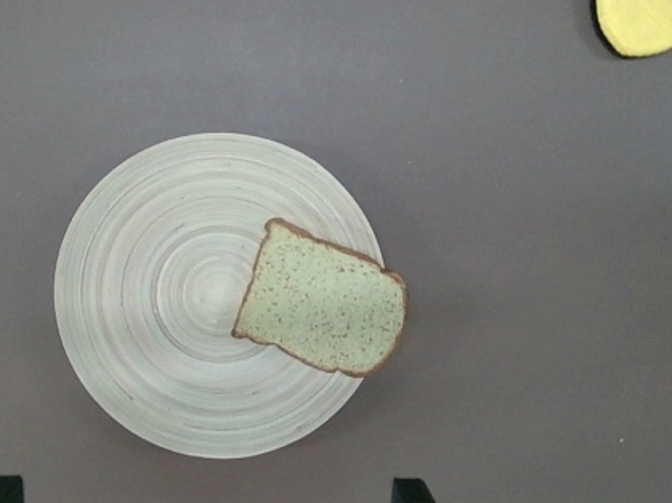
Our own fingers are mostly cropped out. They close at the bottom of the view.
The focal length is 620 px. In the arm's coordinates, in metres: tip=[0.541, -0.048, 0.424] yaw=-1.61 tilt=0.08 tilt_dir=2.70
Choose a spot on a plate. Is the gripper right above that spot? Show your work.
Plate: at (161, 241)
Spot straight below the gripper: (253, 249)
Offset right in the image ≈ -0.086 m
Offset up in the image ≈ 0.010 m
Image right, in the arm's axes = (cos(yaw), sin(yaw)) = (cos(-1.61), sin(-1.61)) = (-0.039, -0.999)
Image up, in the arm's axes = (-sin(yaw), cos(yaw)) = (0.999, -0.039)
Move = offset right × image right + offset up × image up = -0.086 × (-0.039, -0.999) + 0.010 × (0.999, -0.039) = (0.013, 0.086) m
Target = tip + move = (0.541, -0.048) + (0.013, 0.086) = (0.554, 0.038) m
Length of the move = √(0.013² + 0.086²) = 0.087 m
Lined up (within 0.02 m)? 0.087 ≥ 0.02, so no
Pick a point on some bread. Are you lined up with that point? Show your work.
Bread: at (321, 303)
Spot straight below the gripper: (253, 249)
Offset right in the image ≈ 0.060 m
Offset up in the image ≈ -0.044 m
Image right, in the arm's axes = (cos(yaw), sin(yaw)) = (cos(-1.61), sin(-1.61)) = (-0.039, -0.999)
Image up, in the arm's axes = (-sin(yaw), cos(yaw)) = (0.999, -0.039)
Move = offset right × image right + offset up × image up = 0.060 × (-0.039, -0.999) + (-0.044) × (0.999, -0.039) = (-0.046, -0.058) m
Target = tip + move = (0.541, -0.048) + (-0.046, -0.058) = (0.495, -0.106) m
Length of the move = √((-0.046)² + (-0.058)²) = 0.074 m
Lined up (within 0.02 m)? 0.074 ≥ 0.02, so no
